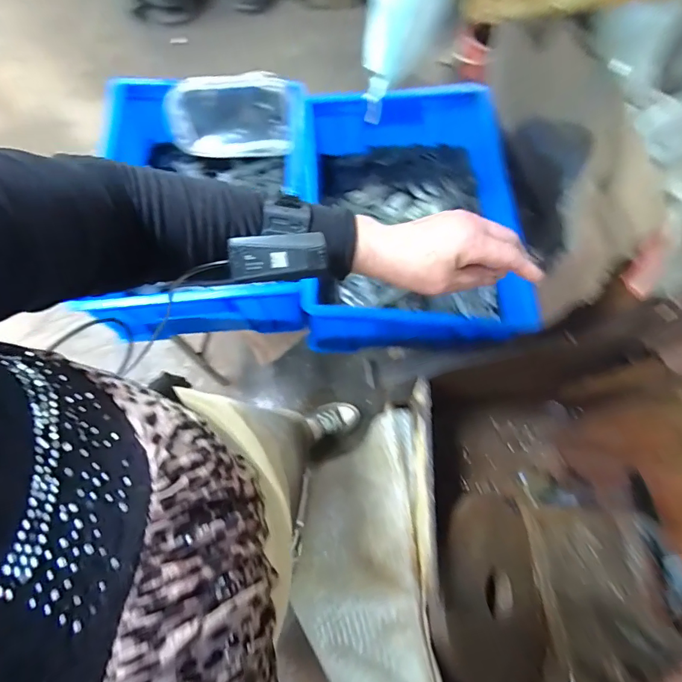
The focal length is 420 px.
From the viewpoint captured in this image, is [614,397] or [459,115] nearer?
[614,397]

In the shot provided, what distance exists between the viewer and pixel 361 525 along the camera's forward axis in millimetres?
536

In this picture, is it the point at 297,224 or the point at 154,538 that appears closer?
the point at 154,538

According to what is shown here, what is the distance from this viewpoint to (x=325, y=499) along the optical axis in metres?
0.609

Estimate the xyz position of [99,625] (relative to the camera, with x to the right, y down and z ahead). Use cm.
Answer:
(-9.5, 11.2, 16.4)

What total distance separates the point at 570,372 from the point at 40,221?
1.697 ft

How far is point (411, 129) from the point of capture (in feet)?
2.374

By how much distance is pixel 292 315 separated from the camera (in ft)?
2.021

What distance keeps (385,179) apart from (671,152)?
40.5 centimetres

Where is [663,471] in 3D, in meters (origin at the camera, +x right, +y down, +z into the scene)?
(0.309, 0.125, 0.401)

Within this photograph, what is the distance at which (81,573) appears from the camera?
16.5cm

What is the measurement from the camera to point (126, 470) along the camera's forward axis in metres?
0.191

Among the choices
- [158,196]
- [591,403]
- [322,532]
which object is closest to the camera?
[158,196]

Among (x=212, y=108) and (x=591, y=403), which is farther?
(x=212, y=108)

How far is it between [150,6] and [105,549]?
225.4cm

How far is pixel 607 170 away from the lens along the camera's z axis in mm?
389

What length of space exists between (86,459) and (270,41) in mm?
2146

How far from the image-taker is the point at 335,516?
574 millimetres

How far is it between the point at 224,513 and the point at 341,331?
1.304ft

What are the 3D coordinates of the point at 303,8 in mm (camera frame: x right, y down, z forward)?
(-162, -1429, 1794)

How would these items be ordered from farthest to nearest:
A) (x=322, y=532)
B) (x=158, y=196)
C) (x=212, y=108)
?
(x=212, y=108)
(x=322, y=532)
(x=158, y=196)

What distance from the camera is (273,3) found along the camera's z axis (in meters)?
1.780

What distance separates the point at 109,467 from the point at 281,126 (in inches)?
25.69
